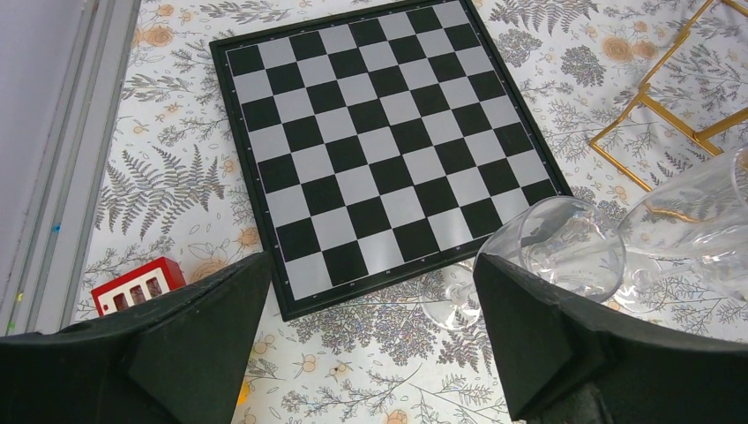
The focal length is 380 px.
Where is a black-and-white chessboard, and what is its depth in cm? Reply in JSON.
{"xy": [396, 158], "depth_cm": 39.3}
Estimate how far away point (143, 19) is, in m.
0.45
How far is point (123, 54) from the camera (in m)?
0.43
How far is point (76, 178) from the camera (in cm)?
39.4
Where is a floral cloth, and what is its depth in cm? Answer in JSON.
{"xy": [359, 364], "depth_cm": 35.0}
